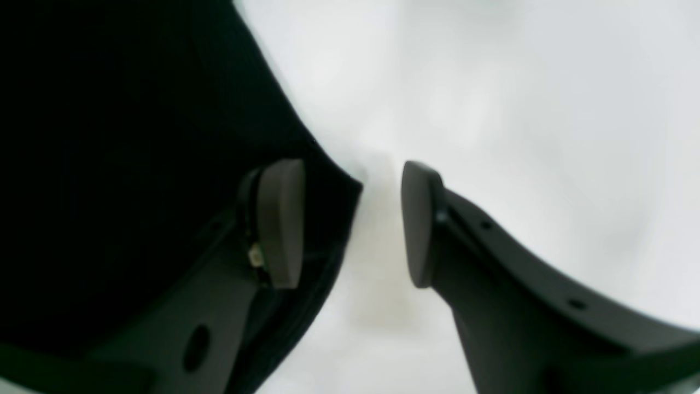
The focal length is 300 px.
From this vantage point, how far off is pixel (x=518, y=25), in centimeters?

13.0 centimeters.

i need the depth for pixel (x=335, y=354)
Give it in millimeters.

146 millimeters.

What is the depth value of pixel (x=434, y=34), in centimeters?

13.1 centimeters.

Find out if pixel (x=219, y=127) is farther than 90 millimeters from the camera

Yes.

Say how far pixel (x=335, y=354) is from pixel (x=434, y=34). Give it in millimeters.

155 millimeters.

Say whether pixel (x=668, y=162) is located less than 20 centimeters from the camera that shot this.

Yes.

